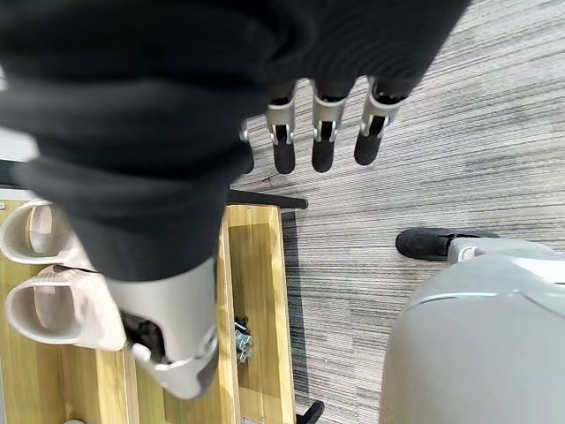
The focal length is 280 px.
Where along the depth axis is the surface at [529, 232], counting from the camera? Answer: approx. 18.9 in
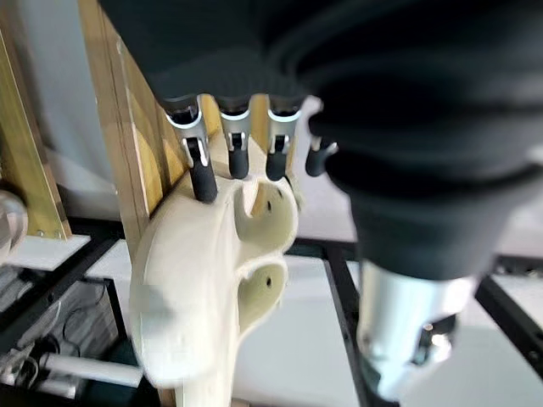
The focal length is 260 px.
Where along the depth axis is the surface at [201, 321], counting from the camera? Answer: approx. 5.1 in
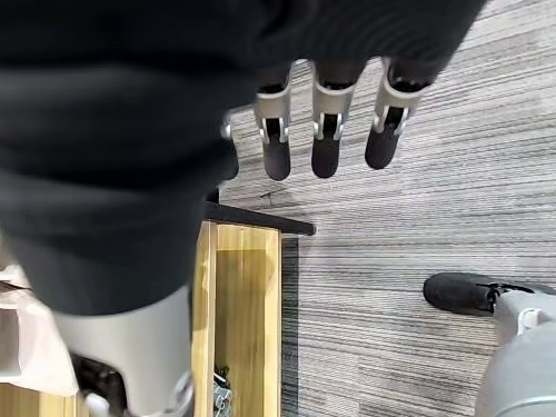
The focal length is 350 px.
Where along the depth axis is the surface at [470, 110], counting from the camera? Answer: approx. 24.0 in
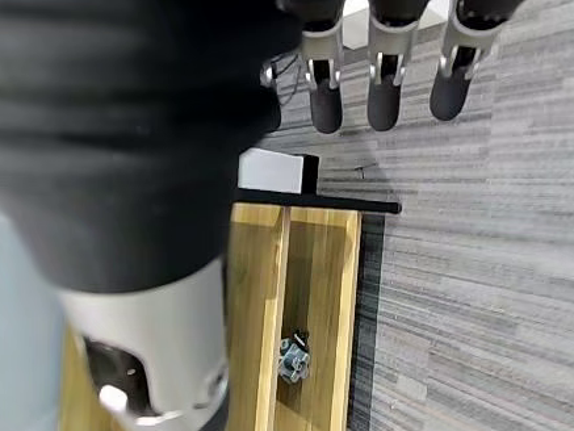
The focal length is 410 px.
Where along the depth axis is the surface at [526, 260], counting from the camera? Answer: approx. 25.4 in
